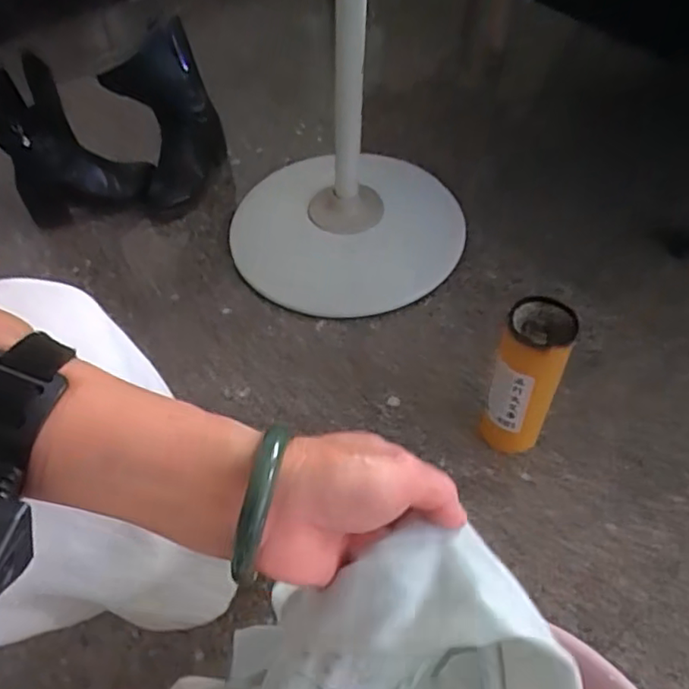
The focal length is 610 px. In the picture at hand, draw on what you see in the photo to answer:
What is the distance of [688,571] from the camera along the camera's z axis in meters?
0.685

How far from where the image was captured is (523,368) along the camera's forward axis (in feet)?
2.112

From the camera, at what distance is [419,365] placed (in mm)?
882

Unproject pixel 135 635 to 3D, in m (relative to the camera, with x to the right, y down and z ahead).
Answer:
(-0.223, 0.311, 0.649)

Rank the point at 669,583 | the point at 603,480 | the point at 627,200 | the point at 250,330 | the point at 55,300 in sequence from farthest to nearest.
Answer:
1. the point at 627,200
2. the point at 250,330
3. the point at 603,480
4. the point at 669,583
5. the point at 55,300

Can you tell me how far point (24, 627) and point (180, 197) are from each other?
0.775m

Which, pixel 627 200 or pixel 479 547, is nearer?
pixel 479 547

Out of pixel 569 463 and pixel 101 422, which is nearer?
pixel 101 422

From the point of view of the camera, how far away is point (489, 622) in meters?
0.269

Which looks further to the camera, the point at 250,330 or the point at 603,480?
the point at 250,330

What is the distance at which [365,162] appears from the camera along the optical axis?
1.124 metres

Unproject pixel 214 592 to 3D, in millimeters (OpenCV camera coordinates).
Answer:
(-125, 237, 581)

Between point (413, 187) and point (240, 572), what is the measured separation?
0.932m

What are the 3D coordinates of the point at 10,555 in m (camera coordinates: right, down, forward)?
(-0.123, 0.078, 0.224)

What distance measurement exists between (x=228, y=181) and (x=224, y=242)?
0.139 meters

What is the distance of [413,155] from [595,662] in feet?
3.185

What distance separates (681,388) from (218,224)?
0.772m

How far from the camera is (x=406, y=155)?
125.0 cm

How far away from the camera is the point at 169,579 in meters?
0.520

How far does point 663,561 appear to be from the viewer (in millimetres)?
691

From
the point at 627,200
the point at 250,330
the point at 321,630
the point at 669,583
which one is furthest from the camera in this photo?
the point at 627,200

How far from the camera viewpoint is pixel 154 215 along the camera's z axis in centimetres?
106.9

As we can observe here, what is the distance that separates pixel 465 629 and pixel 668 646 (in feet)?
1.652
